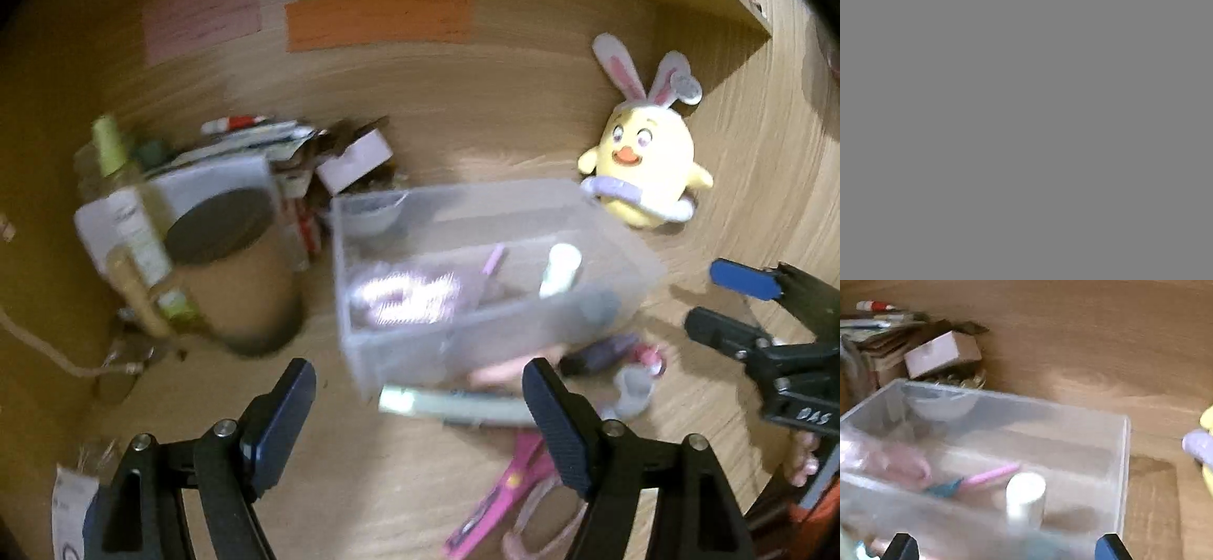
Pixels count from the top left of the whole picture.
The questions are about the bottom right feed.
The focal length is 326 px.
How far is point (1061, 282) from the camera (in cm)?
33.2
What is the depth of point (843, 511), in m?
0.257
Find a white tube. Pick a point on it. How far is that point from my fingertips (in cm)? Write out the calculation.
Where the fingertips would meet: at (1007, 550), depth ≈ 12.9 cm
White tube: at (1025, 502), depth ≈ 23.3 cm
Ahead = object depth - fingertip depth = 23.3 - 12.9 = 10.4 cm
Right of the fingertips ≈ 1.3 cm
Down from the fingertips ≈ -0.6 cm
Distance = sqrt(ahead^2 + right^2 + down^2) = sqrt(10.4^2 + 1.3^2 + (-0.6)^2) = 10.5 cm
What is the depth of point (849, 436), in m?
0.227
